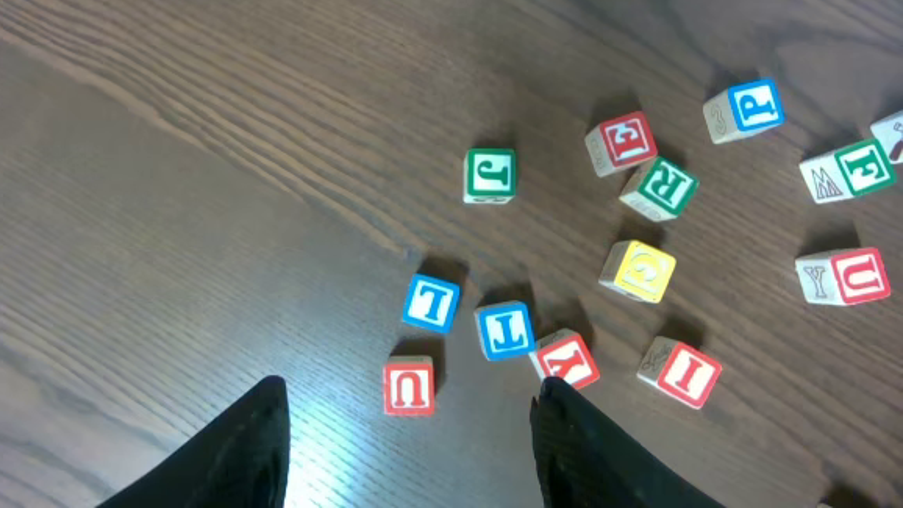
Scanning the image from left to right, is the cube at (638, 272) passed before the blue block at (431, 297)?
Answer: no
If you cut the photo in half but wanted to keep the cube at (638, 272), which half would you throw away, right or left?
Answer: left
